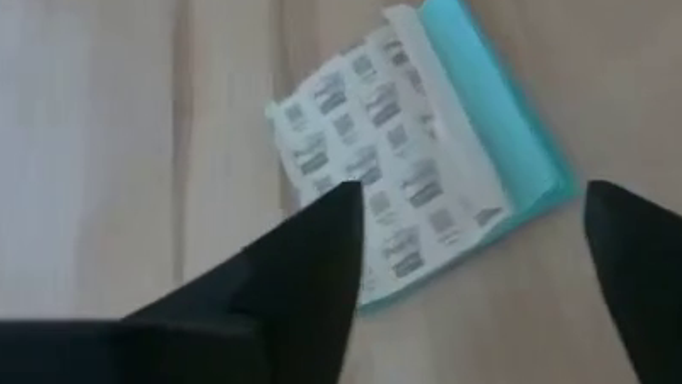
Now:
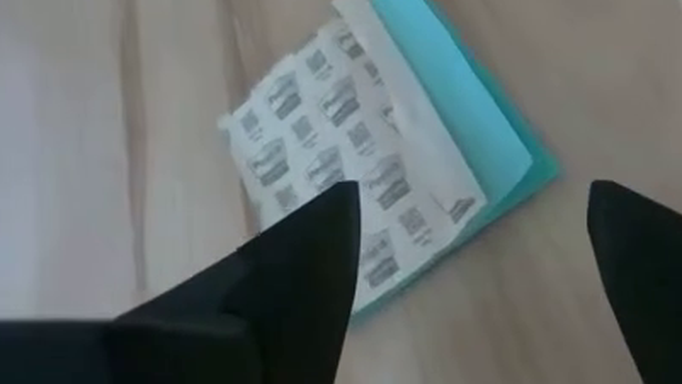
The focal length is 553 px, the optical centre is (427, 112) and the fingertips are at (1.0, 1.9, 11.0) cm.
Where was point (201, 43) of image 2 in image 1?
[252, 34]
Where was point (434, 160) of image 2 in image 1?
[466, 168]
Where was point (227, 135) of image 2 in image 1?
[271, 123]
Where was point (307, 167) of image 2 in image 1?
[346, 161]
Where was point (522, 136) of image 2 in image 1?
[550, 156]
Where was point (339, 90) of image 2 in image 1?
[381, 94]
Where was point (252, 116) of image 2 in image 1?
[297, 108]
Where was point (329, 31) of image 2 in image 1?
[377, 38]
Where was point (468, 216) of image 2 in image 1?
[493, 222]
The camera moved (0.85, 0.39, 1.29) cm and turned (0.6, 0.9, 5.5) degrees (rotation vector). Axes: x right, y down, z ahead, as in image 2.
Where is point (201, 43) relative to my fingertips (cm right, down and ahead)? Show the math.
In image 1: (252, 34)
Lens distortion: small
Without the rotation = (252, 34) rotated by (-0.6, -0.9, -5.5) degrees = (236, 57)
Disparity in x = 236 - 201 = 35 px
Pixels from centre = 236 - 427 = -191 px
Depth = (focal length * move right - pixels from centre * move ahead) / disparity = (553 * 0.85 - (-191) * 1.29) / 35 = (470.05 - (-246.39)) / 35 = 716.44 / 35 = 20.5 cm
Right of the camera = (x - centre x) * depth / focal length = (201 - 427) * 20.5 / 553 = -8.4 cm
Down from the camera = (y - centre y) * depth / focal length = (43 - 112) * 20.5 / 553 = -2.6 cm
Offset = (right, down, depth) - fingertips = (-8.4, -2.6, 20.5) - (1.0, 1.9, 11.0) = (-9.4, -4.5, 9.5) cm
Would the fingertips close on that exact spot? no
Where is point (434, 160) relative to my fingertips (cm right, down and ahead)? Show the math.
In image 1: (466, 168)
Lens distortion: small
Without the rotation = (466, 168) rotated by (-0.6, -0.9, -5.5) degrees = (463, 170)
Disparity in x = 463 - 434 = 29 px
Pixels from centre = 463 - 427 = 36 px
Depth = (focal length * move right - pixels from centre * move ahead) / disparity = (553 * 0.85 - 36 * 1.29) / 29 = (470.05 - 46.44) / 29 = 423.61 / 29 = 14.6 cm
Right of the camera = (x - centre x) * depth / focal length = (434 - 427) * 14.6 / 553 = 0.2 cm
Down from the camera = (y - centre y) * depth / focal length = (160 - 112) * 14.6 / 553 = 1.3 cm
Offset = (right, down, depth) - fingertips = (0.2, 1.3, 14.6) - (1.0, 1.9, 11.0) = (-0.8, -0.6, 3.6) cm
Would the fingertips close on that exact spot? no
